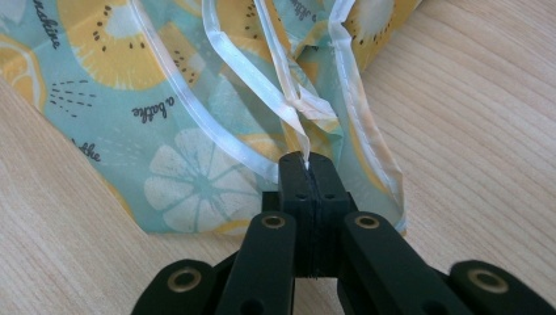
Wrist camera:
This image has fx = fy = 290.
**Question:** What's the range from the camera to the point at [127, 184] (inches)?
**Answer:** approx. 3.7 in

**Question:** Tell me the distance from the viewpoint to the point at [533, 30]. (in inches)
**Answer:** approx. 5.4 in

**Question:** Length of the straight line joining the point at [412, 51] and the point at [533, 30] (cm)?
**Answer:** approx. 6.1 cm

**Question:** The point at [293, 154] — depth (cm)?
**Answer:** approx. 10.0 cm

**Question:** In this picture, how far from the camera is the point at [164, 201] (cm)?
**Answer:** approx. 9.2 cm

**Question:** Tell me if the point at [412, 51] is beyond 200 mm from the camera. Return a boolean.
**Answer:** false

